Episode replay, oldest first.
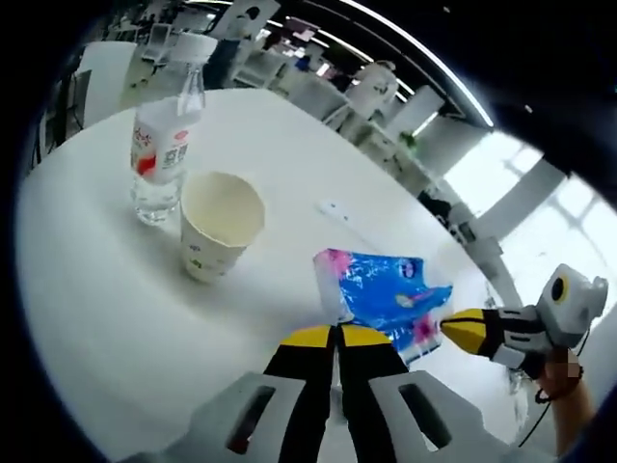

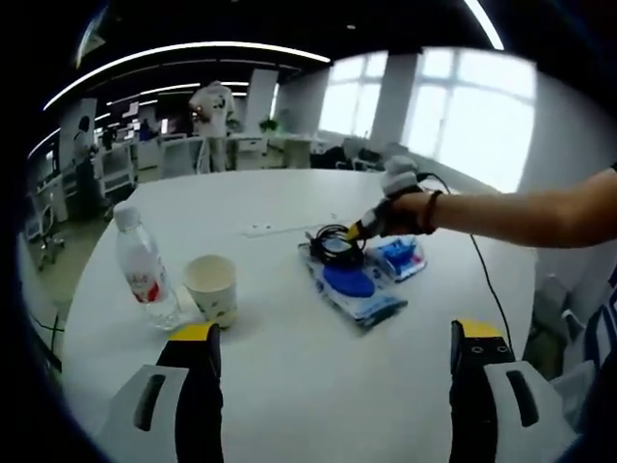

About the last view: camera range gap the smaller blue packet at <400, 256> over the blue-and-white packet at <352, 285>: 0.088 m
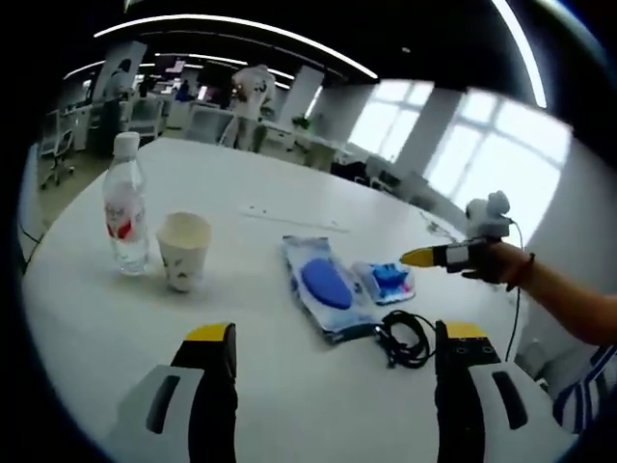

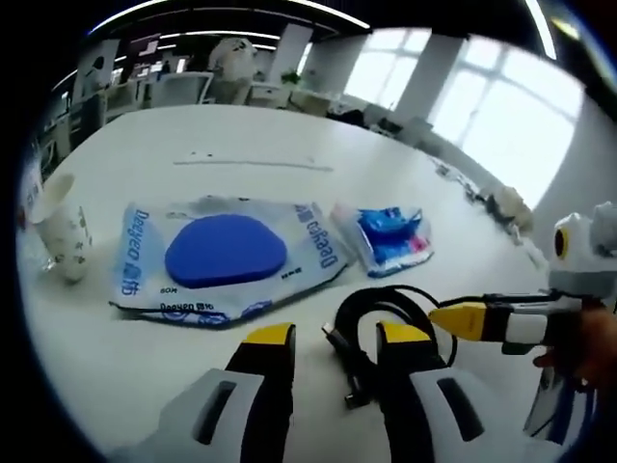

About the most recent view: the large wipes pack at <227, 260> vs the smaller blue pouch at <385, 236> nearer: the large wipes pack
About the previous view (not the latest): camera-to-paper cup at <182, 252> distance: 0.166 m
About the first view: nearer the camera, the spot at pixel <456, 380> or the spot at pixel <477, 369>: the spot at pixel <456, 380>
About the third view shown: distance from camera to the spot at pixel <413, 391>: 0.210 m
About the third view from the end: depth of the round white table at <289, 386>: 0.185 m
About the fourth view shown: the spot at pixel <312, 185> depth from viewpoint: 0.309 m
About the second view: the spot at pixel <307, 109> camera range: 4.271 m
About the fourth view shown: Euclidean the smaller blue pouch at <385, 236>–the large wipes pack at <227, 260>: 0.177 m
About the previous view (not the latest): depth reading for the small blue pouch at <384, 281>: 0.387 m
